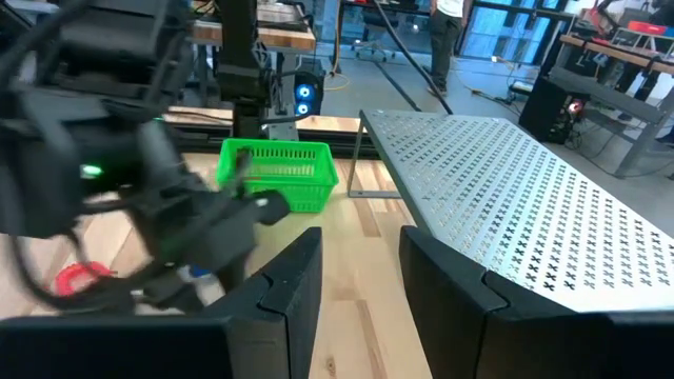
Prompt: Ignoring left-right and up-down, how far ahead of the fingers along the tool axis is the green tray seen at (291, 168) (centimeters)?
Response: 41.3

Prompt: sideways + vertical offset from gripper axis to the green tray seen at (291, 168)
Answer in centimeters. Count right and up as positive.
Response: [-8.0, -10.2]

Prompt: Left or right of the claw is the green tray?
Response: left

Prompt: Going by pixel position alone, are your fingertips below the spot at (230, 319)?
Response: no

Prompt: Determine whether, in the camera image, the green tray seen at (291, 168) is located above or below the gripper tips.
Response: above

